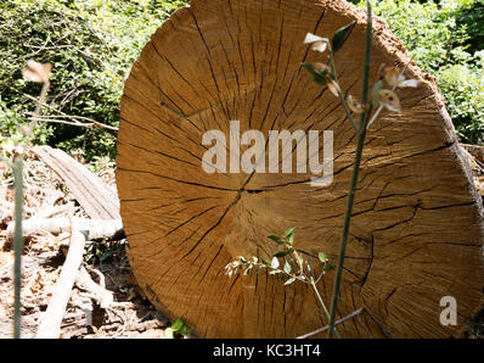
> I want to know how far the small plant sprout @ (18, 169) is from the camera. (Unit: m)
The small plant sprout @ (18, 169) sits about 0.70 m away.
> From this vantage point, how far off is the thin plant stem @ (355, 173)? (Unit: m)
It's about 0.86 m away.
> What's the z-distance of the twig @ (18, 243) from the camera? (Unit: m)
The depth is 0.69 m.
> How far is the small plant sprout @ (18, 169) to the twig @ (18, 243)? (Unit: m)
Roughly 0.10 m in a straight line.
